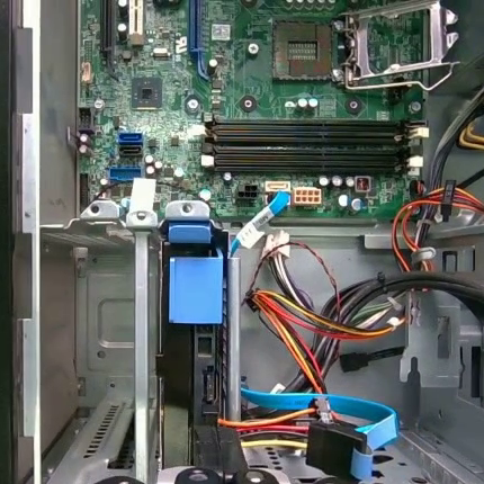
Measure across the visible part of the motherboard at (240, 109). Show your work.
Physical span ≈ 24.3 cm
Edges: (79, 109), (421, 109)
Span in the image = 421 − 79 = 342 px
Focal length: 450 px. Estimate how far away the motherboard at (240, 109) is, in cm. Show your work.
Distance from the camera = focal length × physical span ÷ span in the image = 450 × 24.3 ÷ 342 = 32.0 cm
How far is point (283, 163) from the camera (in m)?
0.310
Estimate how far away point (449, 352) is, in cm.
27.7
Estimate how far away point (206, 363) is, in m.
0.182
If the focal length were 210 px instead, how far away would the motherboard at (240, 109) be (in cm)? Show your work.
Distance from the camera = focal length × physical span ÷ span in the image = 210 × 24.3 ÷ 342 = 14.9 cm
